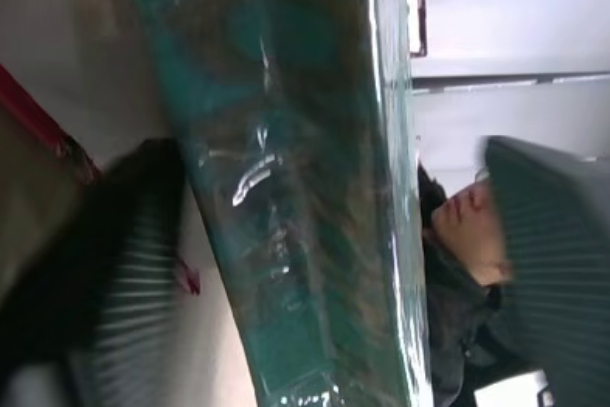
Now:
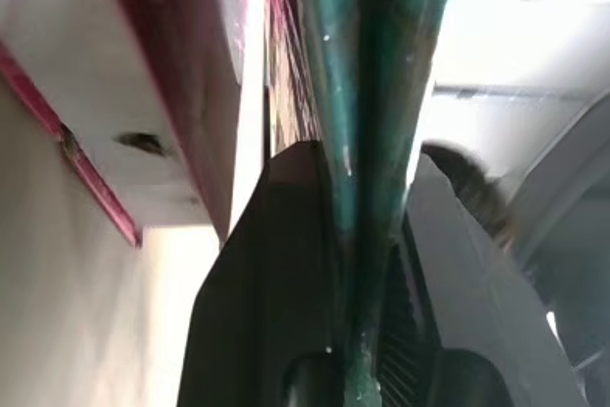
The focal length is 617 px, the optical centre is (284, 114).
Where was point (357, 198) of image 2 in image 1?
moved
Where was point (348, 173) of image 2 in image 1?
moved
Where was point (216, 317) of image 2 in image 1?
on the gripper
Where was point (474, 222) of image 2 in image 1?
on the gripper
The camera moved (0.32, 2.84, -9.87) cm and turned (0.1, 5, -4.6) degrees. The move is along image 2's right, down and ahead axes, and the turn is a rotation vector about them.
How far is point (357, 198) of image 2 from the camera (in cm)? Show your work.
Same point in image 1: it moved, so can't triangulate
Estimated depth ≈ 6.7 cm
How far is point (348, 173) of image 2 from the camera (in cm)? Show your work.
Same point in image 1: it moved, so can't triangulate
Estimated depth ≈ 6.6 cm
